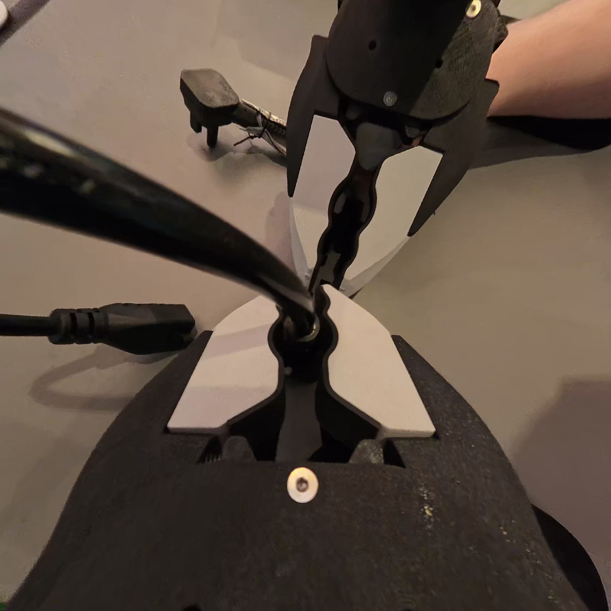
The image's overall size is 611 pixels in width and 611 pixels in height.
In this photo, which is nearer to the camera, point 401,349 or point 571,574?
point 401,349

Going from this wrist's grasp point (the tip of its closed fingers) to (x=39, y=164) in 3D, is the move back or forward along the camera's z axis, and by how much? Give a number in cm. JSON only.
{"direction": "back", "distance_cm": 11.5}

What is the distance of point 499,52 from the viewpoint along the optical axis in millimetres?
190

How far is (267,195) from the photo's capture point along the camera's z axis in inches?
8.34

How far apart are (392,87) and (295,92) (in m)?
0.047

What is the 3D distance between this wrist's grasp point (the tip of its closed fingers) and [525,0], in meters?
0.472

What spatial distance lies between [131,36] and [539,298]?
437 millimetres

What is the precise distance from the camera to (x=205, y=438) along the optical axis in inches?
2.39

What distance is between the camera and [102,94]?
0.740 ft

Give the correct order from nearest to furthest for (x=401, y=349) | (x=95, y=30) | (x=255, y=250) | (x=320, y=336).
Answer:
(x=255, y=250), (x=401, y=349), (x=320, y=336), (x=95, y=30)

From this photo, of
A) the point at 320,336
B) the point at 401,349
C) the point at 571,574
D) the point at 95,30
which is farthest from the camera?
the point at 95,30

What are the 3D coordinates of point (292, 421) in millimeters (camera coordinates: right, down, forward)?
(-8, 76, 168)

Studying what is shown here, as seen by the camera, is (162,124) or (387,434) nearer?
(387,434)

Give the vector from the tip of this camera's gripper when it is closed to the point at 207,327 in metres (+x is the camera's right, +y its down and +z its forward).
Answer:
(-0.068, 0.024, 0.036)

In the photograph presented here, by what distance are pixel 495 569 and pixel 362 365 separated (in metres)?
0.048

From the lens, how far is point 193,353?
8.4 cm

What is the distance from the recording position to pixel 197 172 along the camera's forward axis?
21.2 cm

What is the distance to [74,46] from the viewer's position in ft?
0.778

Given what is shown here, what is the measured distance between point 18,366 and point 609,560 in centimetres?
39.2

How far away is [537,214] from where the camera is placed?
227 millimetres

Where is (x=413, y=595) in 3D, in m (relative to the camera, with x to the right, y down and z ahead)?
(0.016, 0.043, 0.038)

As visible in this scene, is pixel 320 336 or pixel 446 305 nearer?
pixel 320 336

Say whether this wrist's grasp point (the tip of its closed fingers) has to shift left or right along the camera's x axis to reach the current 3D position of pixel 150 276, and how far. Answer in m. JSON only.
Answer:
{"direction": "left", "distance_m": 0.112}

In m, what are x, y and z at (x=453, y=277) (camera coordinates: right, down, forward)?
(0.118, -0.022, 0.205)

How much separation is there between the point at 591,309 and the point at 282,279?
0.276 m

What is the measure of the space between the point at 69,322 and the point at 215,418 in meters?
0.102

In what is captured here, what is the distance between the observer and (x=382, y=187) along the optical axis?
0.438 feet
